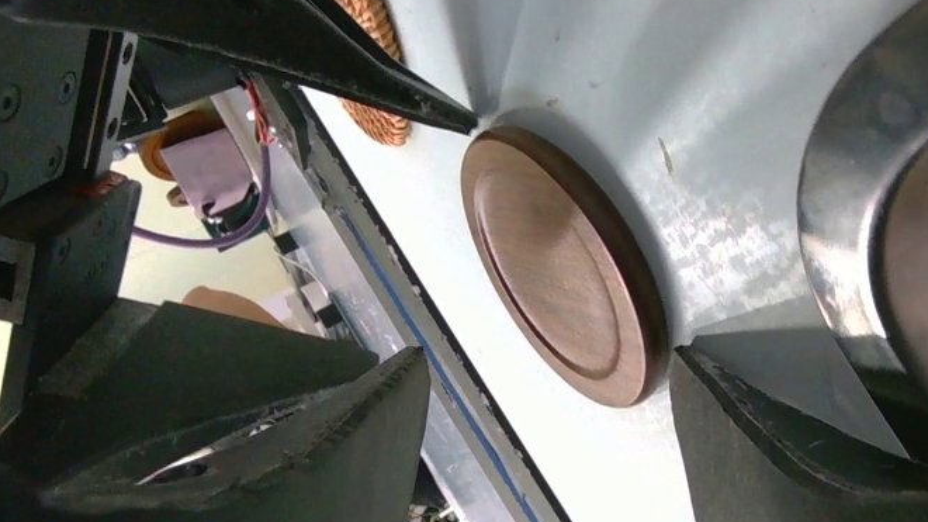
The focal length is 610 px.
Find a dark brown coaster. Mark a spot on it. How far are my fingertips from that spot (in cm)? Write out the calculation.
Where the fingertips would meet: pixel (551, 355), depth ≈ 14.9 cm
Dark brown coaster: pixel (563, 258), depth ≈ 15.8 cm
Forward = object depth − fingertip depth = 15.8 − 14.9 = 0.9 cm
Right of the fingertips ≈ 0.3 cm
Down from the fingertips ≈ -2.4 cm
Total distance = √(forward² + right² + down²) = √(0.9² + 0.3² + (-2.4)²) = 2.6 cm
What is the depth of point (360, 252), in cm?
43.3
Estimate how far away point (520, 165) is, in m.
0.153
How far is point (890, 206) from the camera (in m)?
0.074
